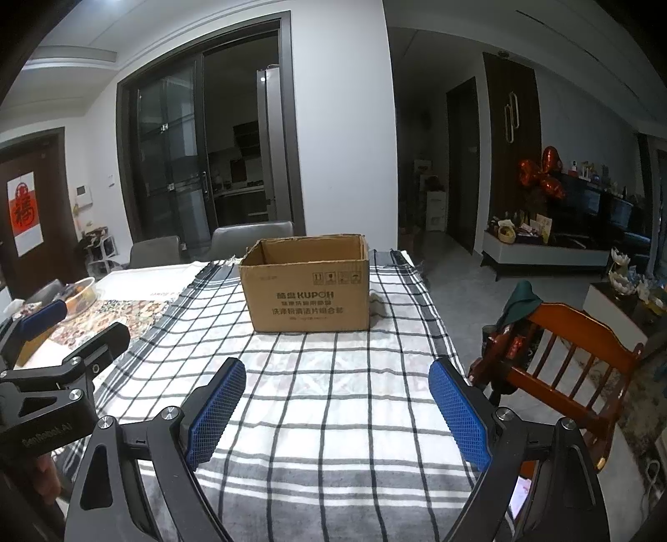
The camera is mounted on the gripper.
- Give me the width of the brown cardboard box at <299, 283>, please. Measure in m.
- 0.229 metres
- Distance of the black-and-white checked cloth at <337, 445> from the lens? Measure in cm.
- 28.5 centimetres
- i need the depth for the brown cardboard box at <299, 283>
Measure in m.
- 0.445 metres
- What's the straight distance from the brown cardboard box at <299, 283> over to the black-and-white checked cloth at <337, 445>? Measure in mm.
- 271 millimetres
